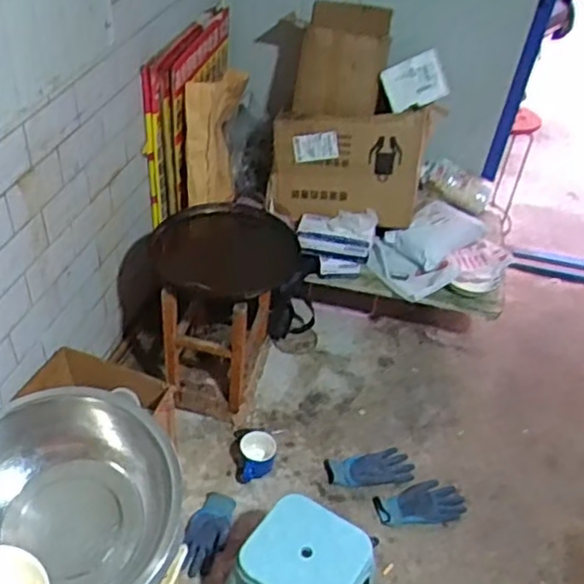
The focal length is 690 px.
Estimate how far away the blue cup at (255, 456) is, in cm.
182.7
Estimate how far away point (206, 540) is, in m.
1.682
